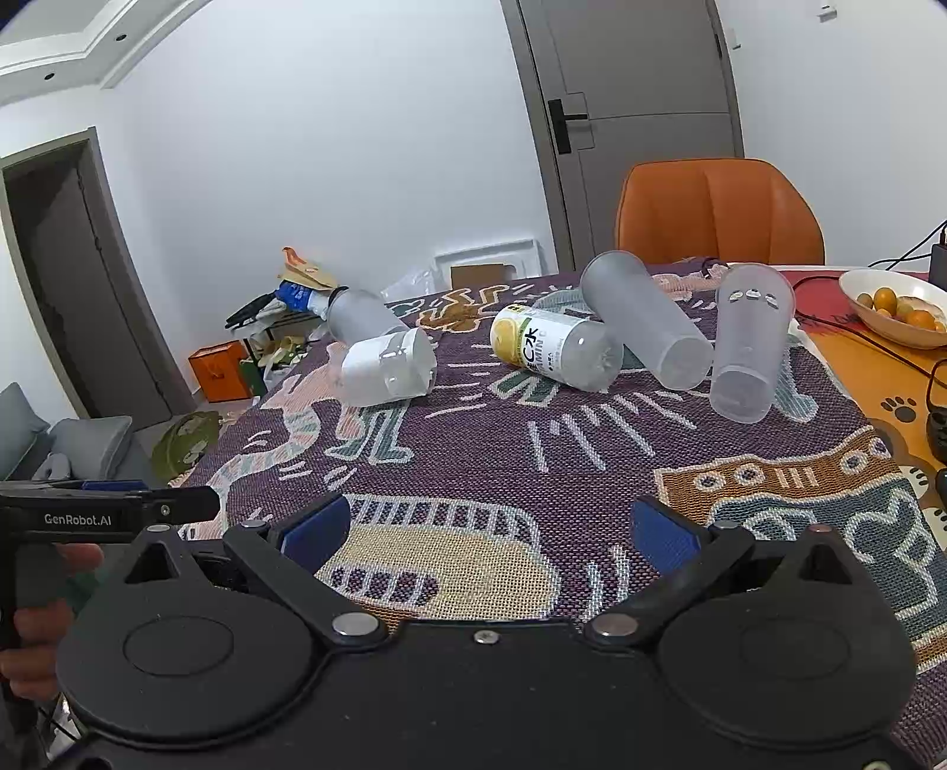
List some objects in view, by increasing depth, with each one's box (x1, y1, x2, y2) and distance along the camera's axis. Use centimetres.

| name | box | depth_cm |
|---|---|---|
| patterned woven tablecloth | [186, 260, 947, 761] | 31.3 |
| frosted plastic cup | [710, 264, 795, 424] | 32.4 |
| frosted plastic cup | [339, 328, 437, 407] | 41.4 |
| frosted plastic cup | [580, 251, 714, 390] | 43.2 |
| frosted plastic cup | [327, 288, 408, 347] | 55.0 |
| orange leather chair | [616, 159, 824, 264] | 78.6 |
| gray door | [519, 0, 742, 270] | 136.7 |
| brown cardboard box | [451, 264, 511, 288] | 188.0 |
| orange storage box | [189, 341, 252, 403] | 225.4 |

